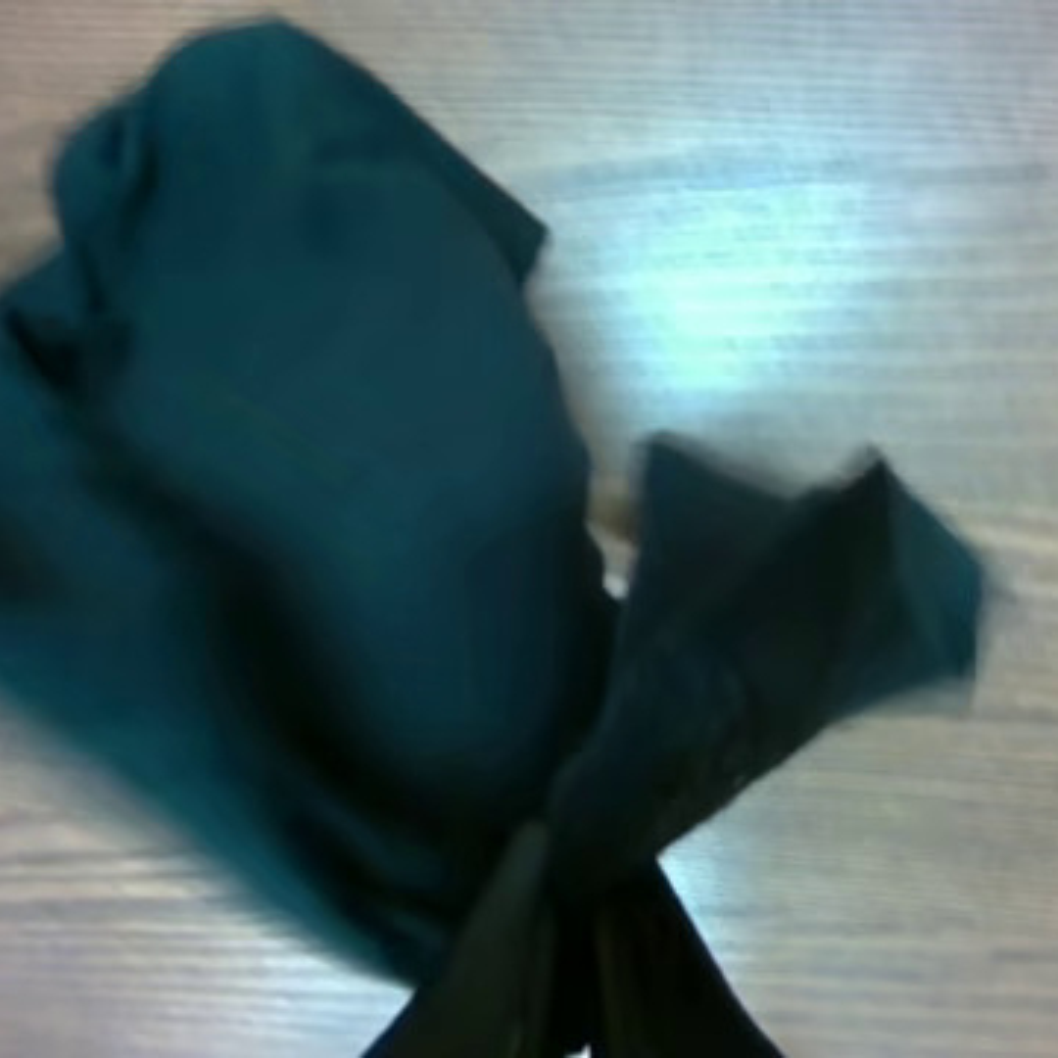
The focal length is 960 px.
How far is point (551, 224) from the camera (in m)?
0.348
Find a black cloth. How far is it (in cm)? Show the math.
Location: (201, 498)
Endpoints: (174, 814), (542, 234)
Apparent size = √((542 - 174)² + (814 - 234)²) = 687 px
Real size ≈ 27.1 cm
Depth = focal length · real size / apparent size = 960 · 27.1 / 687 = 37.9 cm
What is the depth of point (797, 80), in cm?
33.1
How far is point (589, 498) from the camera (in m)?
0.351
